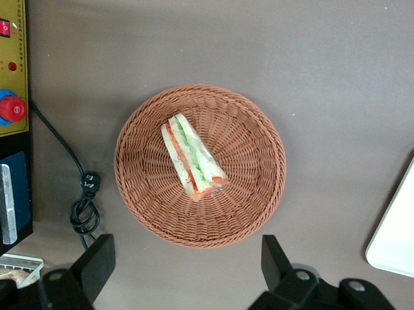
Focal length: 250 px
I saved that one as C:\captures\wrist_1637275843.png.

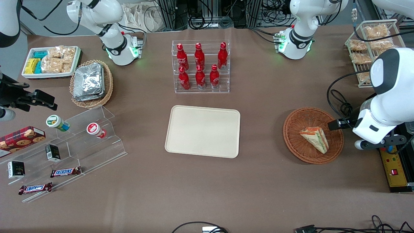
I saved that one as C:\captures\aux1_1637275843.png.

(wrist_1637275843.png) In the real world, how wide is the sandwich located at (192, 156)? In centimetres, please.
about 6.0 centimeters
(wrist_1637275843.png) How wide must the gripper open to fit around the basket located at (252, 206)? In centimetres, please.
about 29.2 centimeters
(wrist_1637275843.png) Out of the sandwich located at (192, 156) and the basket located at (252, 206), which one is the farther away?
the basket
